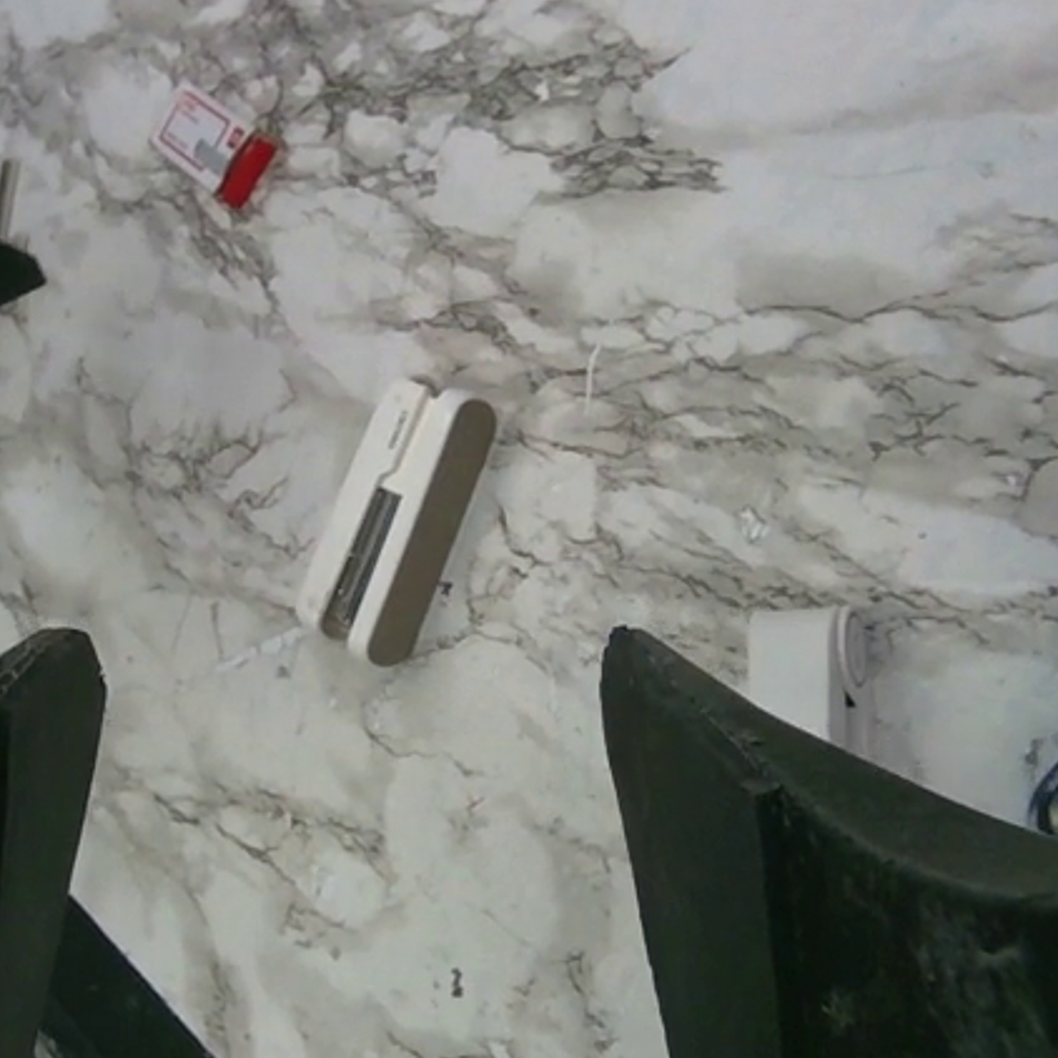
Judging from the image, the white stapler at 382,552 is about 9.6 cm long.
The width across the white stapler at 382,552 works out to 4.4 cm.
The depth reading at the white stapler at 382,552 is 38.8 cm.
